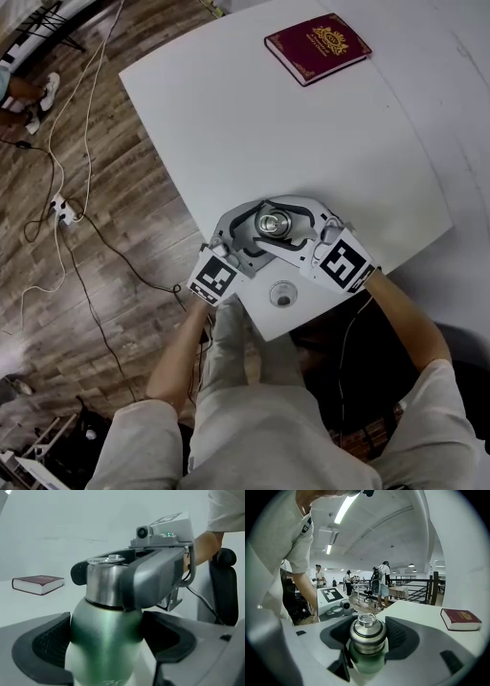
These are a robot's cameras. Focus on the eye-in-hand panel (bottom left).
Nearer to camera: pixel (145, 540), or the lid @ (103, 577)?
Going with the lid @ (103, 577).
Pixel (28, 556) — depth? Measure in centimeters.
About 45.1 centimeters from the camera.
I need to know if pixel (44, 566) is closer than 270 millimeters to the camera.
no
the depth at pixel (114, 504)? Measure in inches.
Looks like 18.6 inches.
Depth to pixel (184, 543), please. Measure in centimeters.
Maybe 10.9 centimeters.
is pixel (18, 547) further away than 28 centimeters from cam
yes
